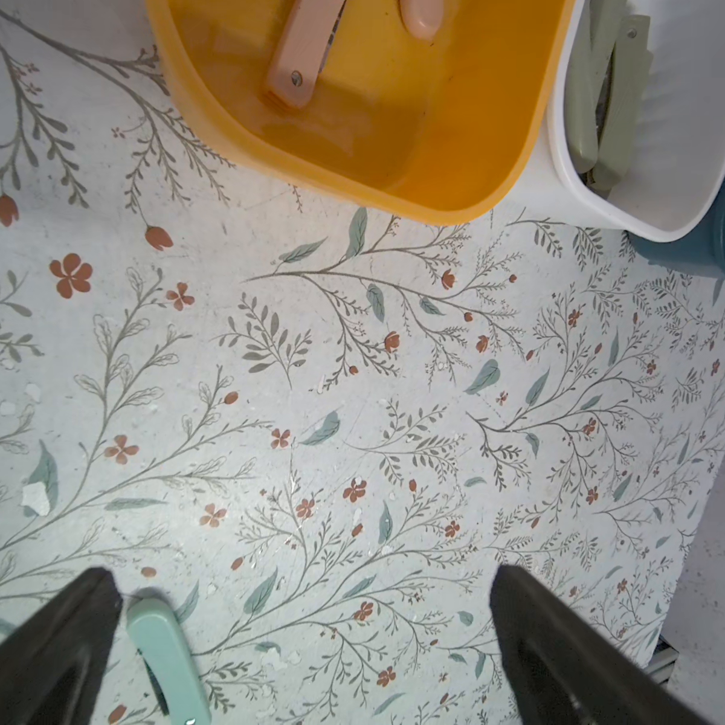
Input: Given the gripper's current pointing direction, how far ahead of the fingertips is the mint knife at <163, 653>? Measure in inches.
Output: 2.8 inches
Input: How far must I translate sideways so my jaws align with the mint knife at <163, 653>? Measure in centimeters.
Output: left: 8.5 centimeters
